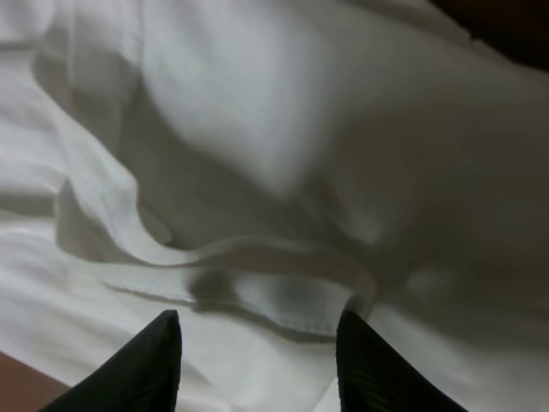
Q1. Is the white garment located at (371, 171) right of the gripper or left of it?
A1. To reach the white garment located at (371, 171), the hand has to go right.

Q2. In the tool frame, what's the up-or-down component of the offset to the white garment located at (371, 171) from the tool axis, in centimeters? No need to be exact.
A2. The TCP, moving up or down in the tool frame to center on the white garment located at (371, 171), needs to go 4 centimetres up.

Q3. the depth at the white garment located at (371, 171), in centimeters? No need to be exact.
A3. Relative to the camera, the white garment located at (371, 171) sits at a depth of 10 centimetres.

